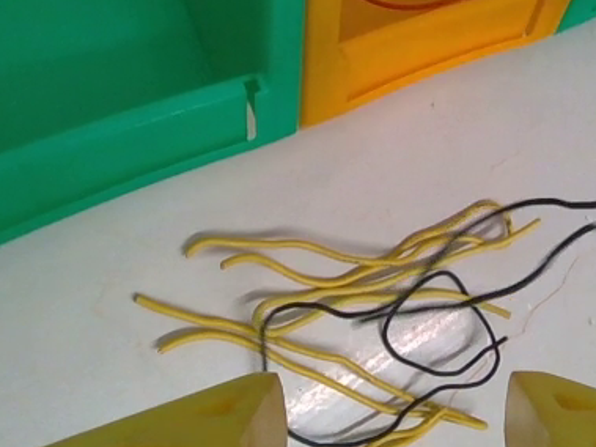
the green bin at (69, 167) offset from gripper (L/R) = Left by 8.1 cm
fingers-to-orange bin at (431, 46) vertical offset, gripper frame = Up by 2.0 cm
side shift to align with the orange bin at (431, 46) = Right by 1.3 cm
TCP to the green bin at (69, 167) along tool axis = 6.9 cm
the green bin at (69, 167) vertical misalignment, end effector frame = Up by 0.7 cm
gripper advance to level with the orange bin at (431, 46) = 13.8 cm
